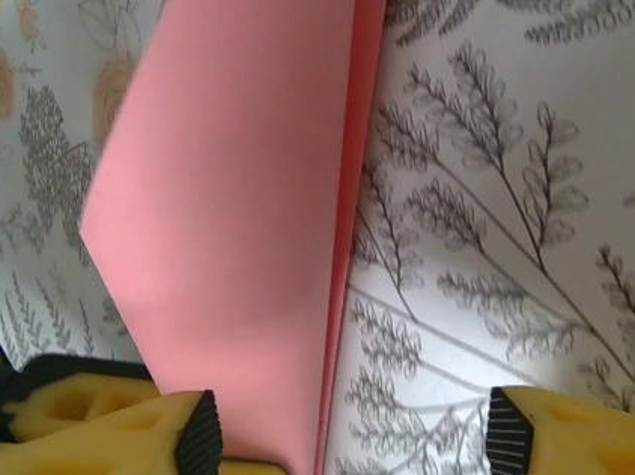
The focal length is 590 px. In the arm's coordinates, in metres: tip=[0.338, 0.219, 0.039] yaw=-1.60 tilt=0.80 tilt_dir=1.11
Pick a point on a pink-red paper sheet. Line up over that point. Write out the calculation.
Pink-red paper sheet: pixel (238, 163)
Spot straight below the gripper: (448, 362)
Error right in the picture ≈ -0.029 m
Error up in the picture ≈ 0.038 m
Picture right, in the arm's axes = (cos(yaw), sin(yaw)) = (cos(-1.60), sin(-1.60)) = (-0.029, -1.000)
Picture up, in the arm's axes = (-sin(yaw), cos(yaw)) = (1.000, -0.029)
Move = error right * picture right + error up * picture up = -0.029 * (-0.029, -1.000) + 0.038 * (1.000, -0.029) = (0.039, 0.028) m
Target = tip + move = (0.338, 0.219) + (0.039, 0.028) = (0.377, 0.247) m
Length of the move = sqrt(0.039^2 + 0.028^2) = 0.048 m
Lined up before the move (within 0.02 m)? 0.048 >= 0.02, so no
